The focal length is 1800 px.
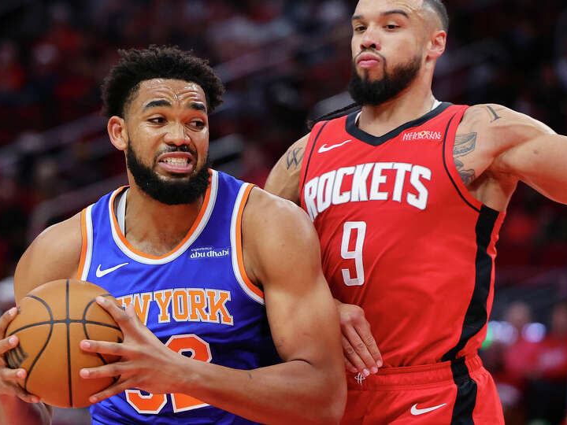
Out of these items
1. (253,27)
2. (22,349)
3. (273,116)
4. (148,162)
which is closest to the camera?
(22,349)

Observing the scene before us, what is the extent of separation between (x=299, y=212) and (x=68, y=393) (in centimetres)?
160

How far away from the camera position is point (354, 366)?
7.30 metres

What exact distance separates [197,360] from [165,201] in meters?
1.13

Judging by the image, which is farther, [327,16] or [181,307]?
[327,16]

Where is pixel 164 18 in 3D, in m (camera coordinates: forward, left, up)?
(28.84, 1.90, 3.11)

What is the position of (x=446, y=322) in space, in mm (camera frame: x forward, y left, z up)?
(7452, -677, -455)

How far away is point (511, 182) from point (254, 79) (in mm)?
18841

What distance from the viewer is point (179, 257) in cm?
710

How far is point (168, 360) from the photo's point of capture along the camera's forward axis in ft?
18.9

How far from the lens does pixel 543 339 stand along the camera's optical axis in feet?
57.6

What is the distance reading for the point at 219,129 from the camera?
24258 mm

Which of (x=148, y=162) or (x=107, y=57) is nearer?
(x=148, y=162)

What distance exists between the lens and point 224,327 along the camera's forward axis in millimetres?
6885

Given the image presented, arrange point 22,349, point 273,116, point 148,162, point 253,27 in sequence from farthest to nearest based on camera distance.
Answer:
point 253,27 → point 273,116 → point 148,162 → point 22,349

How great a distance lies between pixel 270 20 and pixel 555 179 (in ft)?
71.8

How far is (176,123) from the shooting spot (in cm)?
709

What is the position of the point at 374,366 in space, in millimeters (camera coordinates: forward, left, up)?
(7286, -368, -624)

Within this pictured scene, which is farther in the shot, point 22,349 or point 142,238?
point 142,238

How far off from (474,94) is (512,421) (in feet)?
32.6

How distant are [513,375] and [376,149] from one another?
9.17 metres

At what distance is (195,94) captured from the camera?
7273 mm

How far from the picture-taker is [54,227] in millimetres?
7582
